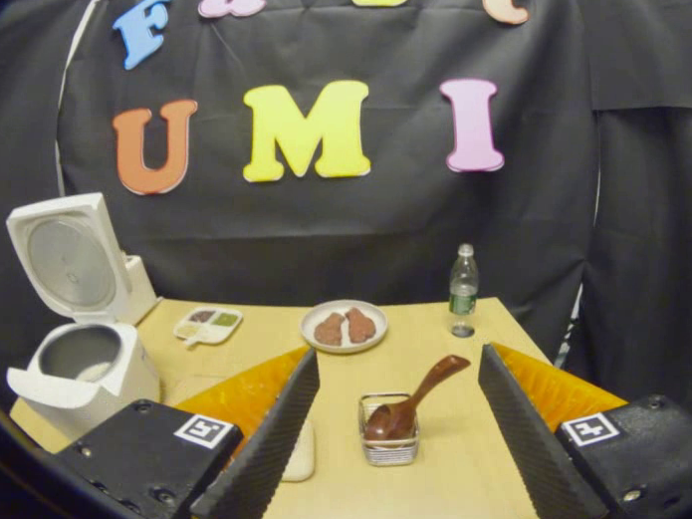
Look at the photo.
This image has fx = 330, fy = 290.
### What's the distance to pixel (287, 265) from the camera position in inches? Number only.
35.1

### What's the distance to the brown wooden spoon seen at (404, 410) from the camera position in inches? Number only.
13.5

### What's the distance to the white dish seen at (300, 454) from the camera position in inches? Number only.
14.2

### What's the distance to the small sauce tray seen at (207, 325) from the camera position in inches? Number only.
28.6

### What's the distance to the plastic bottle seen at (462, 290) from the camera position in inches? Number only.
24.1

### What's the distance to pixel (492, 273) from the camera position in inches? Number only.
35.3

